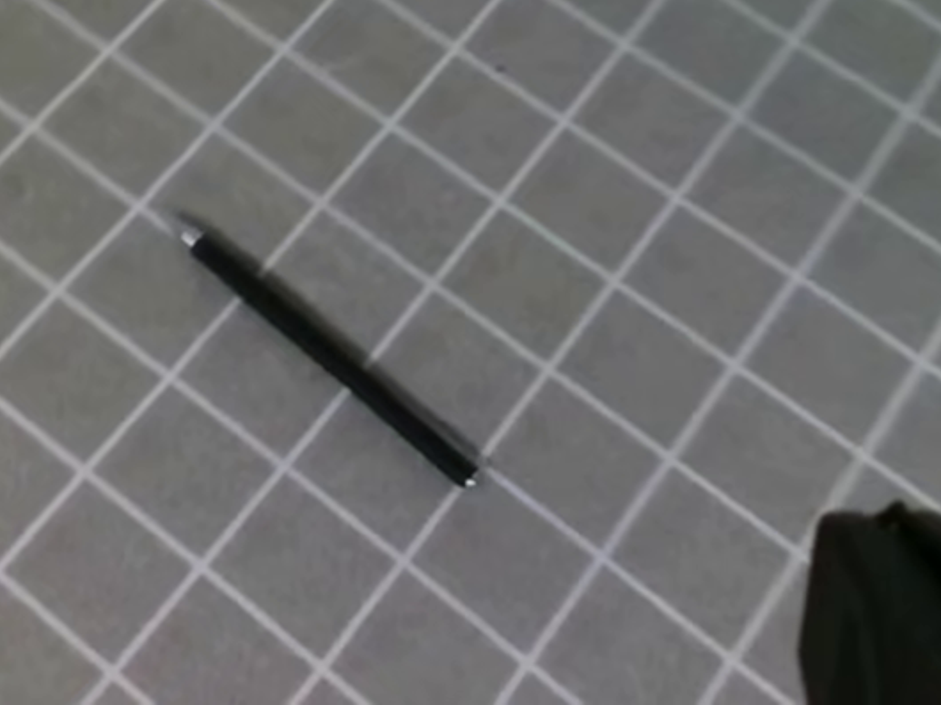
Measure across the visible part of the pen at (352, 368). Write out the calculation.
Actual size ~ 14.2 cm
Endpoints: (171, 212), (480, 478)
Size in pixels = sqrt((480 - 171)**2 + (478 - 212)**2) = 408 px
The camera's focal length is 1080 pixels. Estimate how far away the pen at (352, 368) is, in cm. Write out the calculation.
Distance from the camera = focal length * actual size / size in pixels = 1080 * 14.2 / 408 = 37.6 cm
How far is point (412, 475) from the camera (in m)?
0.36
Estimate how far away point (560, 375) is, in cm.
38.0
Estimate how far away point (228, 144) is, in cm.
38.8
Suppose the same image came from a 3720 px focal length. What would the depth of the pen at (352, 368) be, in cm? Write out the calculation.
Distance from the camera = focal length * actual size / size in pixels = 3720 * 14.2 / 408 = 129.5 cm
